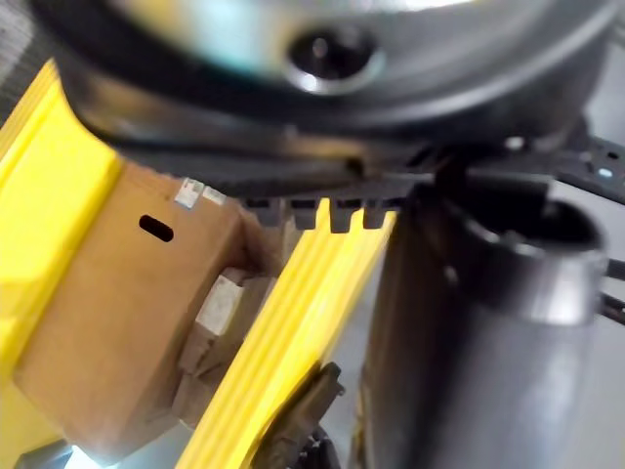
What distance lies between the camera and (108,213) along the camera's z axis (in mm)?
564

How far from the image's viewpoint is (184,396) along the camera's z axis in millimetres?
512

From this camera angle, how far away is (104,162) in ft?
1.846

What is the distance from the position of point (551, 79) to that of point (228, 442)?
1.133 feet

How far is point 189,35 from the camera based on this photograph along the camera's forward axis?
41 mm

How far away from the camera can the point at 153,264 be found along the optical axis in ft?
1.741

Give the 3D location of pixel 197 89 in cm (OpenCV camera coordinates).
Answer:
(-1.9, -2.4, 4.3)

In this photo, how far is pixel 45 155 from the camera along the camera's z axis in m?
0.479

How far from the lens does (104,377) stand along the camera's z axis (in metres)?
0.535

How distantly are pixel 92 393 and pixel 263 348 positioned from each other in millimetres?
471

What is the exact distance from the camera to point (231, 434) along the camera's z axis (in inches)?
11.26

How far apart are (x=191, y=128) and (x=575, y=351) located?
67 millimetres

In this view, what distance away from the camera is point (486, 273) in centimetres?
4.3

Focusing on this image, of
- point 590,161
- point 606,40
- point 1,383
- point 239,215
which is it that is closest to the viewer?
point 606,40

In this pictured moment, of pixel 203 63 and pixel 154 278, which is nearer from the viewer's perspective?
pixel 203 63

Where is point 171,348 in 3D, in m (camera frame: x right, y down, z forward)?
(-0.258, 0.160, 0.491)

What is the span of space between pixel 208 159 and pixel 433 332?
5.2cm

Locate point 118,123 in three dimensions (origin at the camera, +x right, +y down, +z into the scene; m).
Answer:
(-0.035, -0.021, 0.049)

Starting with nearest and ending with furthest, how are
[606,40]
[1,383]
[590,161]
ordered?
[606,40] < [590,161] < [1,383]

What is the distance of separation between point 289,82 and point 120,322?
25.11 inches

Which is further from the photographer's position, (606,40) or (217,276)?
(217,276)

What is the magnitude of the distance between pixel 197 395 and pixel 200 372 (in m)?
0.041

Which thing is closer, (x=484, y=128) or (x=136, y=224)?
(x=484, y=128)
